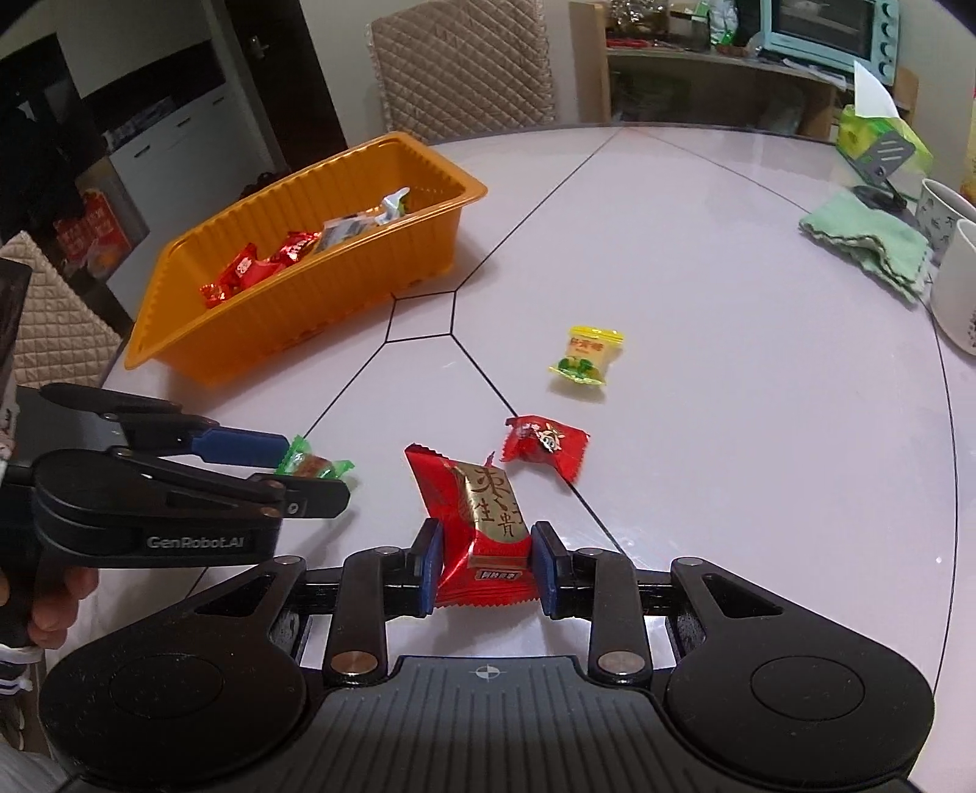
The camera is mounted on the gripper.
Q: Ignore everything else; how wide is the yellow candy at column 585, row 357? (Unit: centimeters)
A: About 2.6 cm
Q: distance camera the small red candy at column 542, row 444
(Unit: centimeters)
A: About 20.9 cm
